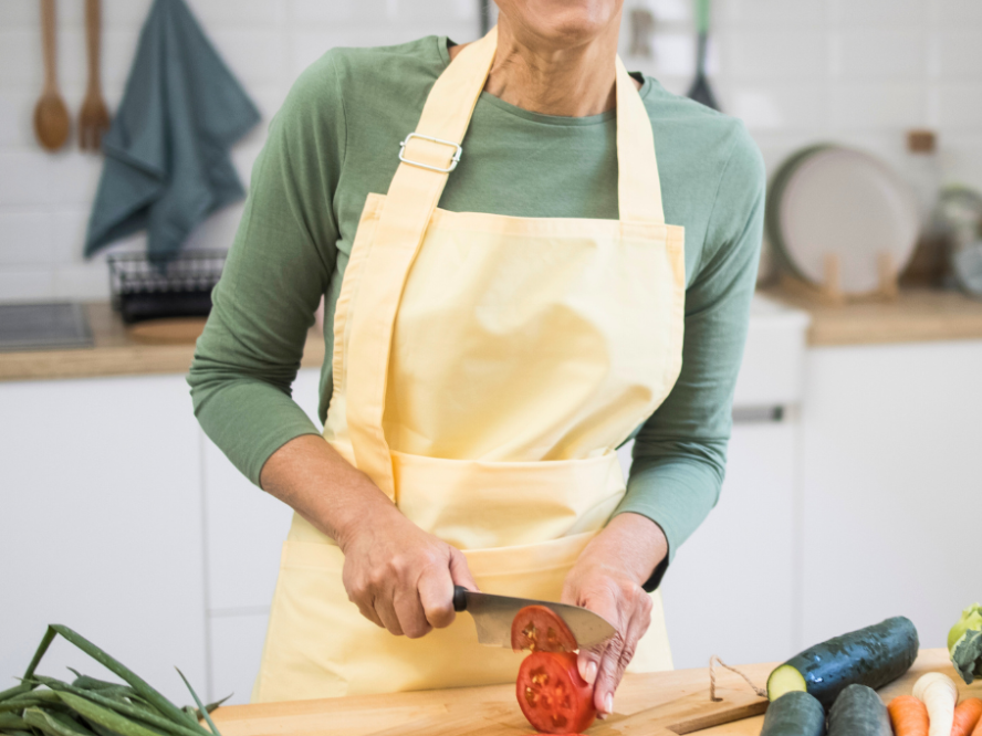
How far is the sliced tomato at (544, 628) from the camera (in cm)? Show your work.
Endpoints: (510, 640), (576, 640)
True size ~ 5.4 cm
Size in pixels = 576 - 510 = 66 px
Focal length ~ 1260 px
Distance from the camera = focal length * true size / size in pixels = 1260 * 5.4 / 66 = 103.1 cm
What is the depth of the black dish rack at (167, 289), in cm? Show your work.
Endpoints: (109, 278), (221, 273)
True size ~ 22.5 cm
Size in pixels = sqrt((221 - 109)**2 + (278 - 273)**2) = 112 px
Distance from the camera = focal length * true size / size in pixels = 1260 * 22.5 / 112 = 253.1 cm
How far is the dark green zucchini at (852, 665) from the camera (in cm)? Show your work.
Endpoints: (767, 696), (917, 638)
True size ~ 14.1 cm
Size in pixels = sqrt((917 - 767)**2 + (696 - 638)**2) = 161 px
Distance from the camera = focal length * true size / size in pixels = 1260 * 14.1 / 161 = 110.3 cm
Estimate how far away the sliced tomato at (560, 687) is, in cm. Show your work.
Endpoints: (556, 652), (556, 733)
True size ~ 6.6 cm
Size in pixels = 733 - 652 = 81 px
Distance from the camera = focal length * true size / size in pixels = 1260 * 6.6 / 81 = 102.7 cm
